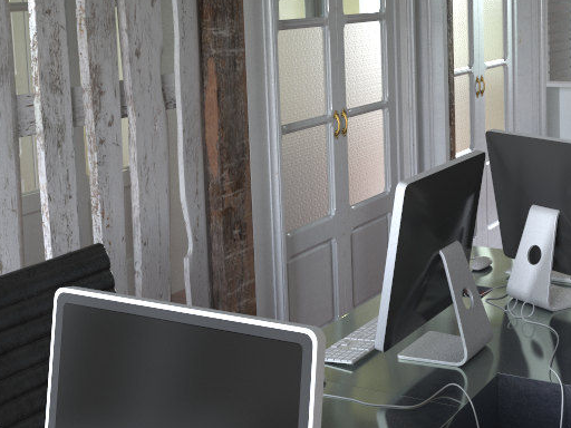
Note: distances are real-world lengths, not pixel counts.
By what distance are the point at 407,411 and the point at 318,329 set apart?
942 mm

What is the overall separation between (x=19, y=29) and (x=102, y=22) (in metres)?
2.96

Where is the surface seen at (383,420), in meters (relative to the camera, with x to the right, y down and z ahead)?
(0.21, 0.44, 2.19)

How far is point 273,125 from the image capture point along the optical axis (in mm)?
3710

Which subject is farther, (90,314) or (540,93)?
(540,93)

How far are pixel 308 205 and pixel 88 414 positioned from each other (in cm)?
258

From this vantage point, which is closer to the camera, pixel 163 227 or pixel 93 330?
pixel 93 330

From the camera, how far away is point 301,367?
1.36 meters

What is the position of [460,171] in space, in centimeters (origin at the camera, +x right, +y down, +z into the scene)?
(44, -11, 249)

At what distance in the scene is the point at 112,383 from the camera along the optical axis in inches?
60.8

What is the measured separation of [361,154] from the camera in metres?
4.44

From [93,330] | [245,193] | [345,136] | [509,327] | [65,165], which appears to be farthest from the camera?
[345,136]

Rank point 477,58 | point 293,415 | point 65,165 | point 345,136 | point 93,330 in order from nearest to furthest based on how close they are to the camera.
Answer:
point 293,415, point 93,330, point 65,165, point 345,136, point 477,58

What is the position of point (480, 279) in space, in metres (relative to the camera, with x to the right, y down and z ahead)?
(0.62, 0.21, 3.13)

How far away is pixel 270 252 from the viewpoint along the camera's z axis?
12.5ft

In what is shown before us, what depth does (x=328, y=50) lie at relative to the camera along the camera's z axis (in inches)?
162

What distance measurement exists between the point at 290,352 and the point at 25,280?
4.05 feet

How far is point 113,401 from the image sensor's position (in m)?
1.54

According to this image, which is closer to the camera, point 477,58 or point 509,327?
point 509,327

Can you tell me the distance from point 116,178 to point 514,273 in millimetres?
1250

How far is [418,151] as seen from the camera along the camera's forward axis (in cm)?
478

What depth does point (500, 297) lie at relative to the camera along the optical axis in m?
2.94

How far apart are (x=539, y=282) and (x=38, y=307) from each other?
4.43 ft
